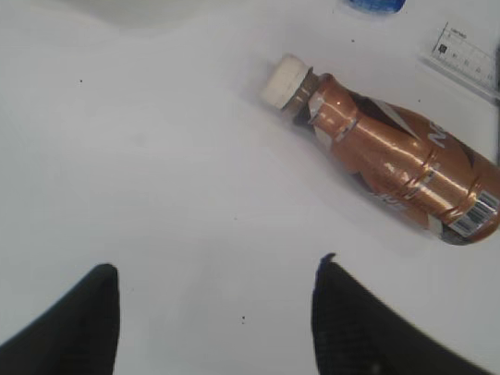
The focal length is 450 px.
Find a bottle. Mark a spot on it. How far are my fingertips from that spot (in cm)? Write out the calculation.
Where the fingertips would meet: at (216, 295), depth: about 12.0 cm
Bottle: at (408, 163), depth: about 26.3 cm
Forward = object depth - fingertip depth = 26.3 - 12.0 = 14.3 cm
Right of the fingertips: about 11.3 cm
Down from the fingertips: about -3.9 cm
Total distance = sqrt(forward^2 + right^2 + down^2) = sqrt(14.3^2 + 11.3^2 + (-3.9)^2) = 18.6 cm
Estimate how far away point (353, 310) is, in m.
0.092
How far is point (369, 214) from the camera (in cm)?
31.7
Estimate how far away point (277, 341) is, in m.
0.309
